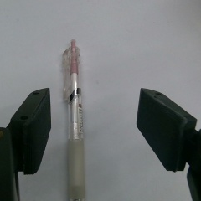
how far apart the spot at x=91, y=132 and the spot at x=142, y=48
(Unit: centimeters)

10.7

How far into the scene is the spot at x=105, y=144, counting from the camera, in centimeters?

14.6

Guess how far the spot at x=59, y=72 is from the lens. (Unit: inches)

6.4

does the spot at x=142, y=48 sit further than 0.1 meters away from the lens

yes

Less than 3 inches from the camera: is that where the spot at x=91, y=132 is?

no

